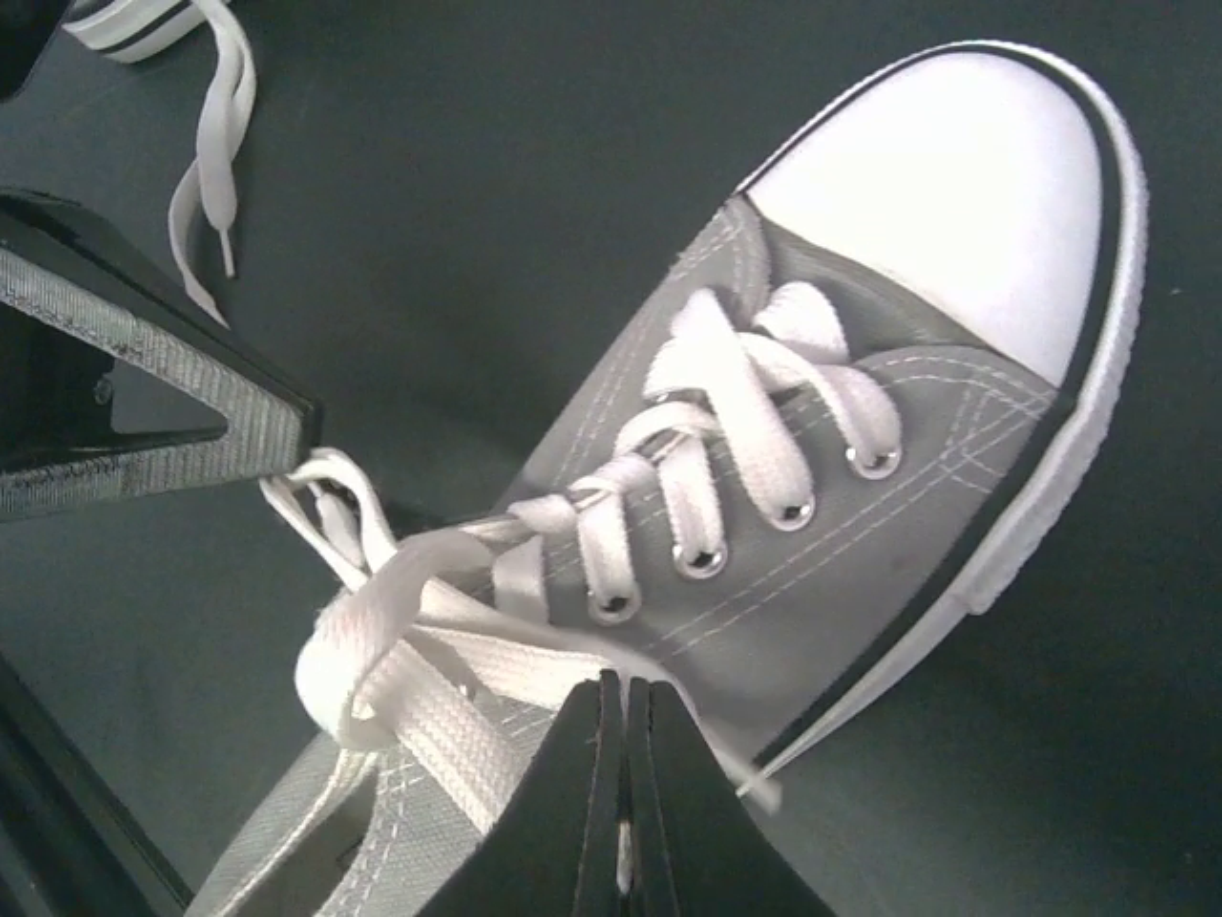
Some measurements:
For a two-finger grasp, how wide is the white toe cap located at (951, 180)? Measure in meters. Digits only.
0.05
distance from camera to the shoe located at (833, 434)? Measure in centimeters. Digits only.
12
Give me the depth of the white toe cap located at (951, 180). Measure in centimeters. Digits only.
13
